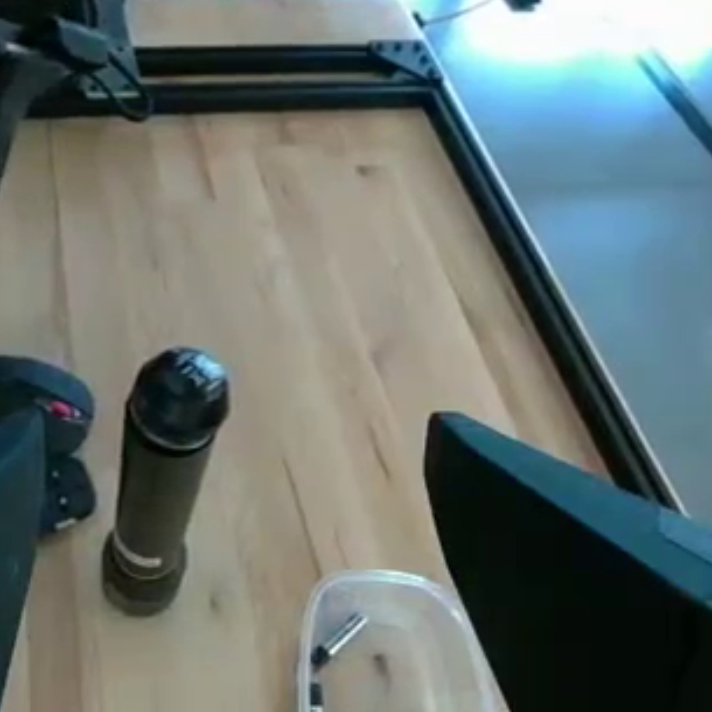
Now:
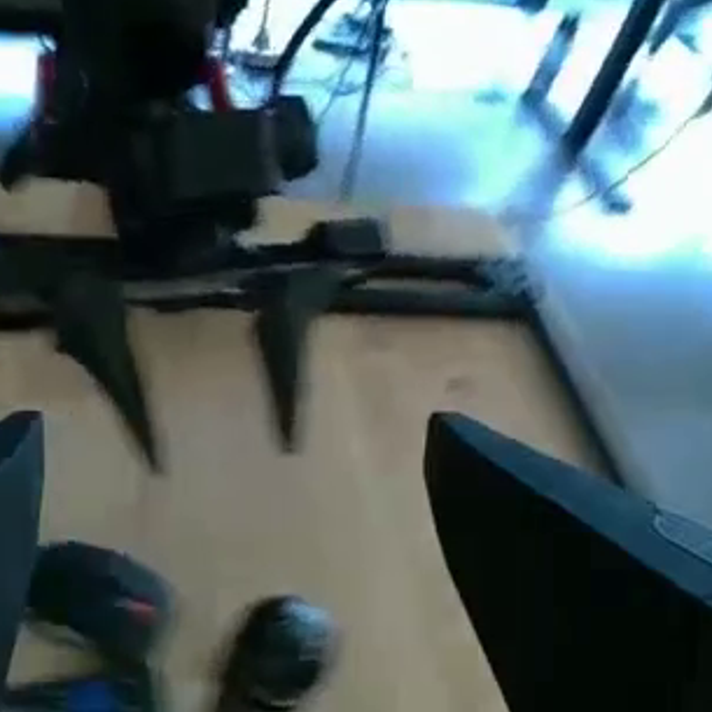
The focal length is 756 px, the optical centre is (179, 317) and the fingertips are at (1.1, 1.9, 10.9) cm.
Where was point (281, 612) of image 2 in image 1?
[179, 363]
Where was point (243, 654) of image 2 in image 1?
[141, 405]
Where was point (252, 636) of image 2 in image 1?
[149, 387]
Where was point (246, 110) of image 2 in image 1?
out of view
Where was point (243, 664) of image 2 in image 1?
[143, 414]
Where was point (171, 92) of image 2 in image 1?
out of view
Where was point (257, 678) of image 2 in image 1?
[160, 426]
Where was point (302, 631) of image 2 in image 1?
[201, 377]
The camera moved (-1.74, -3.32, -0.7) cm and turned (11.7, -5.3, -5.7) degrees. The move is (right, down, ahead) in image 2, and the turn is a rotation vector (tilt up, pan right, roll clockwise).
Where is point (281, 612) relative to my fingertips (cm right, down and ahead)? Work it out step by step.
Match in image 1: (179, 363)
Lens distortion: small
With the camera's turn undone = (179, 363) rotated by (-11.7, 5.3, 5.7) degrees = (238, 526)
Shift in y = 526 - 612 = -86 px
Pixels from centre = 526 - 317 = 209 px
Depth = (focal length · move down - pixels from centre · move ahead) / shift = (756 · (-3.32) - 209 · (-0.7)) / (-86) = (-2509.92 - (-146.3)) / (-86) = -2363.62 / (-86) = 27.5 cm
Right of the camera = (x - centre x) · depth / focal length = (281 - 179) · 27.5 / 756 = 3.7 cm
Down from the camera = (y - centre y) · depth / focal length = (612 - 317) · 27.5 / 756 = 10.7 cm
From the fingertips = (right, down, depth) - fingertips = (3.7, 10.7, 27.5) - (1.1, 1.9, 10.9) = (2.6, 8.8, 16.6) cm
Would the fingertips close on that exact spot? no
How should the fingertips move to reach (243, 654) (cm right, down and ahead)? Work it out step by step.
Match in image 1: (141, 405)
Lens distortion: small
With the camera's turn undone = (141, 405) rotated by (-11.7, 5.3, 5.7) degrees = (194, 566)
Shift in y = 566 - 654 = -88 px
Pixels from centre = 566 - 317 = 249 px
Depth = (focal length · move down - pixels from centre · move ahead) / shift = (756 · (-3.32) - 249 · (-0.7)) / (-88) = (-2509.92 - (-174.3)) / (-88) = -2335.62 / (-88) = 26.5 cm
Right of the camera = (x - centre x) · depth / focal length = (243 - 179) · 26.5 / 756 = 2.2 cm
Down from the camera = (y - centre y) · depth / focal length = (654 - 317) · 26.5 / 756 = 11.8 cm
From the fingertips = (right, down, depth) - fingertips = (2.2, 11.8, 26.5) - (1.1, 1.9, 10.9) = (1.1, 9.9, 15.6) cm
Would the fingertips close on that exact spot? no
